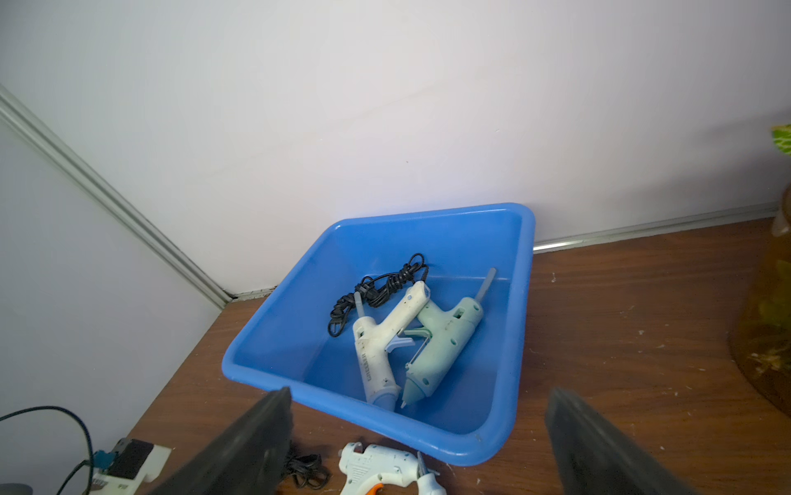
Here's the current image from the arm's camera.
Q1. If you want to line up with the storage box @ (295, 308), is it a left or a right move? Use a full sentence.
A1. To line up with the storage box @ (295, 308), the gripper must shift left.

Q2. Robot self-check: advance 60 centimeters in gripper direction; still short of the storage box @ (295, 308)?
A2. no

